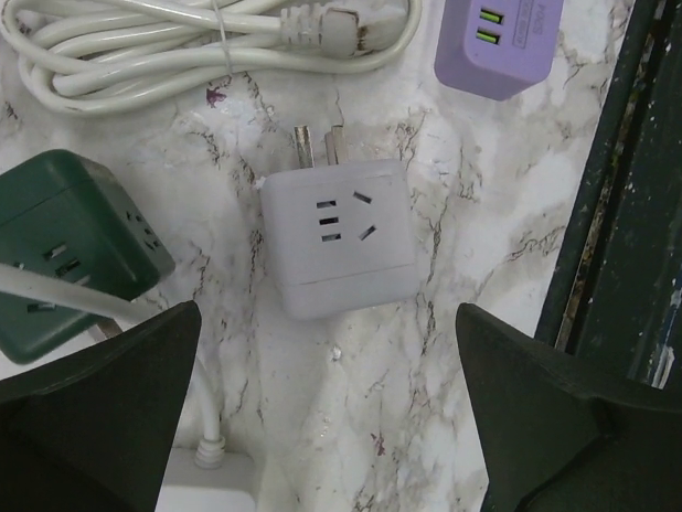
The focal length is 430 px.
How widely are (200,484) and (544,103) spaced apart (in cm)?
26.6

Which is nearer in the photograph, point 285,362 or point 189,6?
point 189,6

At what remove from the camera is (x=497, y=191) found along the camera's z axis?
24.2 cm

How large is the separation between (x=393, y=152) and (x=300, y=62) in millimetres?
64

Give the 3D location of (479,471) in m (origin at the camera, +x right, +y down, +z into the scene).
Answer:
(0.082, 0.128, 0.253)

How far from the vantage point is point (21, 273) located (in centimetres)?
12.1

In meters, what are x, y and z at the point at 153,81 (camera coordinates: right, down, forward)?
(-0.079, -0.073, 0.182)

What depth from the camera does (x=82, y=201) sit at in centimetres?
14.8

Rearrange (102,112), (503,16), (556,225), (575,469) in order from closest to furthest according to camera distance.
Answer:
(575,469), (102,112), (503,16), (556,225)

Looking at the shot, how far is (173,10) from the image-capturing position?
0.177 m

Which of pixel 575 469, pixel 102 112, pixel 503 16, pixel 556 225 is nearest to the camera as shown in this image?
pixel 575 469

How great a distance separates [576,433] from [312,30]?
174 mm

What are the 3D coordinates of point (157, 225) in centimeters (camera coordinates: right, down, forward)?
(-8.7, -1.4, 20.4)

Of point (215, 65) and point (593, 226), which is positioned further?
point (593, 226)

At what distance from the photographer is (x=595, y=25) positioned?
249 mm

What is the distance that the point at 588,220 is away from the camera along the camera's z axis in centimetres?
26.4

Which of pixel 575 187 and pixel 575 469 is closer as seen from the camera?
pixel 575 469

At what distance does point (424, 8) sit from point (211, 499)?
0.853 ft

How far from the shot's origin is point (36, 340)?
14.6 cm

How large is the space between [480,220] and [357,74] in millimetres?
103

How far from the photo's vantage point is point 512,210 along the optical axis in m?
0.245

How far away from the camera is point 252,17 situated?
18.2cm

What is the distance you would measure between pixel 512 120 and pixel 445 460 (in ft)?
0.650
